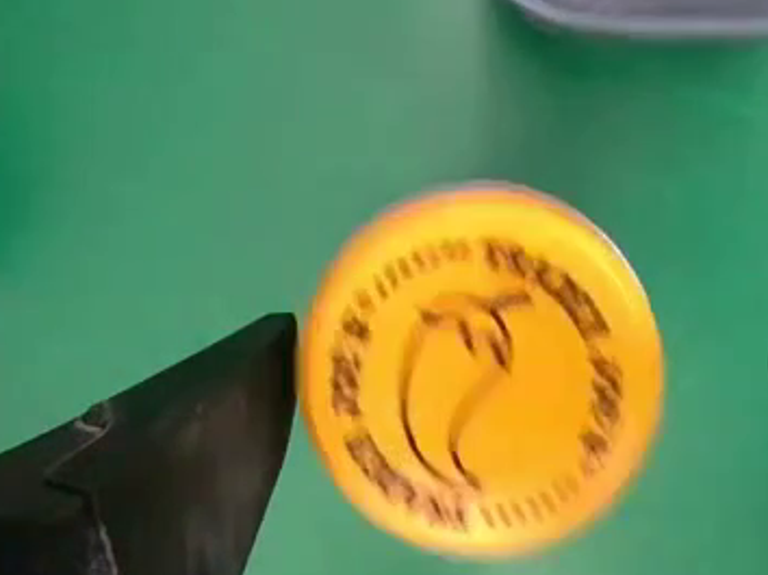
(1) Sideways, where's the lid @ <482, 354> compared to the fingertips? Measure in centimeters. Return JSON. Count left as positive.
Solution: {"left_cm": 1.1}
